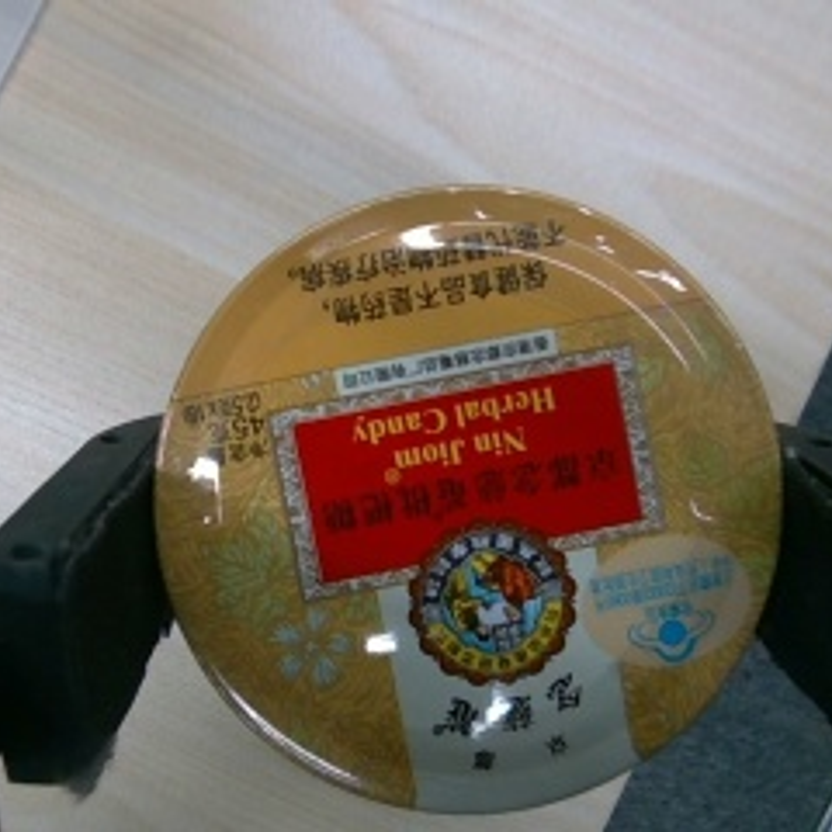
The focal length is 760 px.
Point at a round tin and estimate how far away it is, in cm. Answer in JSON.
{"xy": [466, 504], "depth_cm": 7.0}
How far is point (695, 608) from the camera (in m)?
0.07
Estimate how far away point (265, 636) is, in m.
0.07
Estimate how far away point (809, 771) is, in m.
0.87
